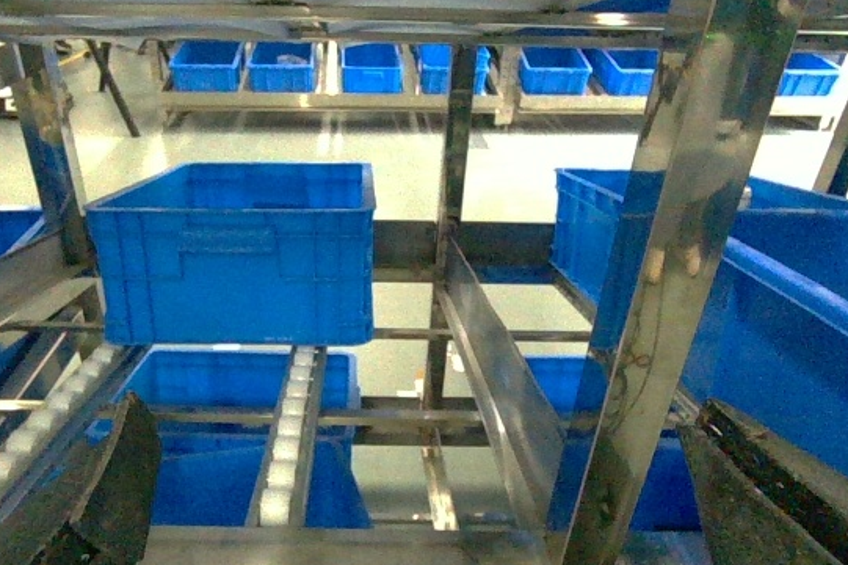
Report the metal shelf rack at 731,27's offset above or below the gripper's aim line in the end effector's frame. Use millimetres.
up: 33

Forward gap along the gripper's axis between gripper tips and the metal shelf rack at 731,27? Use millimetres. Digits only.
191

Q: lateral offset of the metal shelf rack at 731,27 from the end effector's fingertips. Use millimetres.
right: 136

